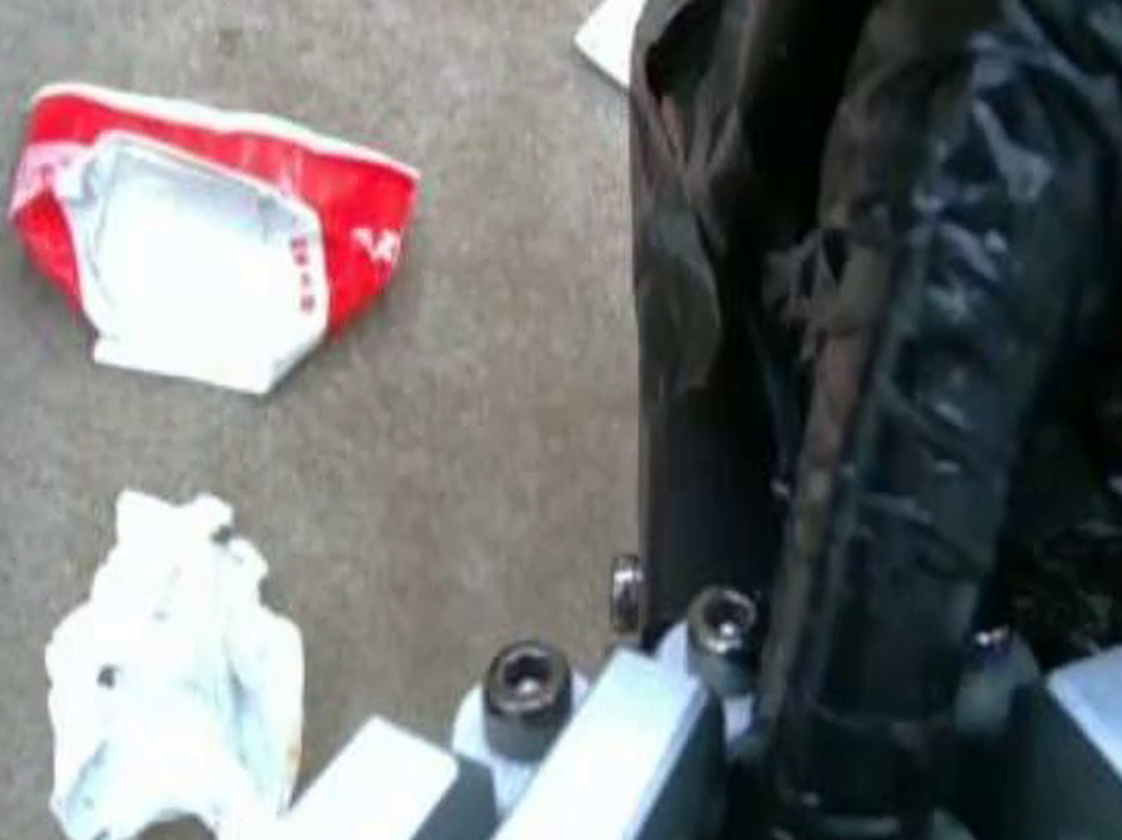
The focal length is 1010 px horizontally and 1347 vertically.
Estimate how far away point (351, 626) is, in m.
0.411
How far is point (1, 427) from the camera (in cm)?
39.1
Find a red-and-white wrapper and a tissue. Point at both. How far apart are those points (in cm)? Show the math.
Red-and-white wrapper: at (204, 243), depth ≈ 41.4 cm
Tissue: at (171, 674), depth ≈ 37.0 cm
Offset in the image plane ≈ 12.3 cm
Depth offset = 41.4 - 37.0 = 4.4 cm
Distance = sqrt(offset in the image plane^2 + depth offset^2) = sqrt(12.3^2 + 4.4^2) = 13.1 cm
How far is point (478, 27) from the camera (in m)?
0.550
